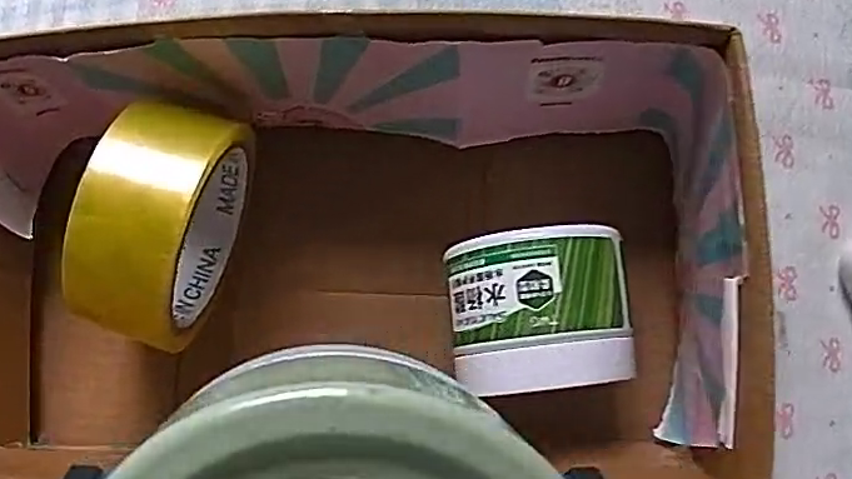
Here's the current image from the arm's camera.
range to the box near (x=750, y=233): 0.21m
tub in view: Yes
